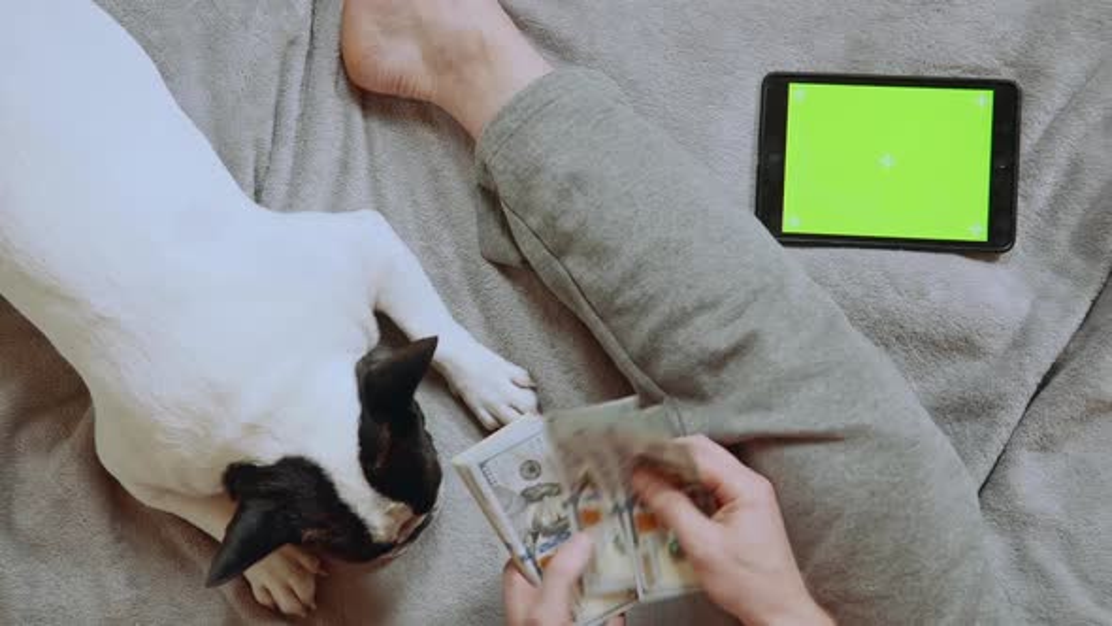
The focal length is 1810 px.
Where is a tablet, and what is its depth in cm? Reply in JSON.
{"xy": [888, 161], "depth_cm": 141.5}
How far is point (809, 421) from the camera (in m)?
1.251
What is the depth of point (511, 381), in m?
1.355
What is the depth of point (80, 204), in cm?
119.1
